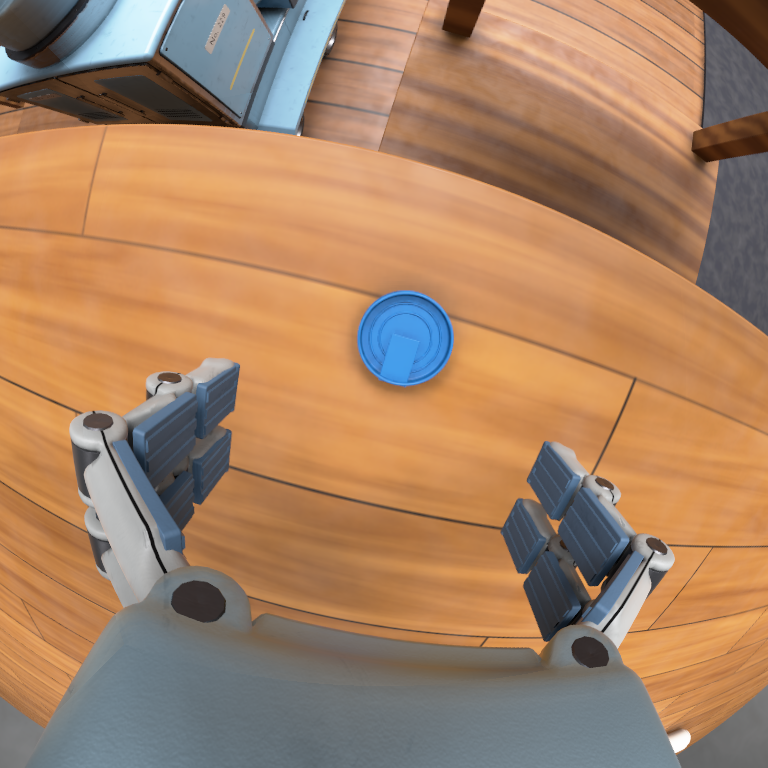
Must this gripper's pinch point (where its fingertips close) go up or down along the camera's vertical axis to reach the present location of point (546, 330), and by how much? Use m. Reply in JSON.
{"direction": "up", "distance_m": 0.057}

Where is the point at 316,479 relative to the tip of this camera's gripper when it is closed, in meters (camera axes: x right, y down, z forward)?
(-0.039, 0.027, 0.072)

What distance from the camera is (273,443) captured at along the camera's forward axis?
0.211 metres

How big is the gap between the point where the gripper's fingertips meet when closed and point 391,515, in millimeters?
95

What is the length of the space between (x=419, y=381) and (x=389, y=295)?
44mm

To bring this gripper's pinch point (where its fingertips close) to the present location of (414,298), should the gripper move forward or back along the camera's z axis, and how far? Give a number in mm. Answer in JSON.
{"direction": "forward", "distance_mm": 30}

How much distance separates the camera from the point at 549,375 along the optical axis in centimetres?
19.7

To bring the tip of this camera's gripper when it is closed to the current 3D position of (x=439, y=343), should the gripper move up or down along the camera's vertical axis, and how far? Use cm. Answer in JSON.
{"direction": "up", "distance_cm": 4.8}

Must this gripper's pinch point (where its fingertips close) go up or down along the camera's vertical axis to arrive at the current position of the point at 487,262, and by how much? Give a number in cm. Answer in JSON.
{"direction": "up", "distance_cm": 8.9}

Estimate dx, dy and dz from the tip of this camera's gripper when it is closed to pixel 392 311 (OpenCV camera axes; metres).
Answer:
(0.004, -0.063, 0.033)

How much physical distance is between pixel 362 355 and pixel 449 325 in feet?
0.142

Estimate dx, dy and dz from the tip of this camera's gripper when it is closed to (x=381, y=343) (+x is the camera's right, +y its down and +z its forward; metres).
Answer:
(-0.001, -0.048, 0.037)

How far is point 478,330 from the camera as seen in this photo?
19.0cm

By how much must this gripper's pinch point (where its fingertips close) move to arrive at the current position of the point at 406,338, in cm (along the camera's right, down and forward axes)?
(1.1, -5.0, 3.4)

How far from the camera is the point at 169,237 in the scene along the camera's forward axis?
0.571 ft

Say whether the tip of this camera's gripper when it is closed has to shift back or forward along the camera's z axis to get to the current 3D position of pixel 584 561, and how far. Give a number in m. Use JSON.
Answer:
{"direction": "back", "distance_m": 0.050}

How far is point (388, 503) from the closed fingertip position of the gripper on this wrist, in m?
0.088

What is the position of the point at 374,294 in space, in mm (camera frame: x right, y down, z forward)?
(-5, -44, 185)

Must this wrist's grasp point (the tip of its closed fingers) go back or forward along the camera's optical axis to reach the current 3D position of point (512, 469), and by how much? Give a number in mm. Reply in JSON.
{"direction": "forward", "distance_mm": 70}

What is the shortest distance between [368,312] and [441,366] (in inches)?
1.70
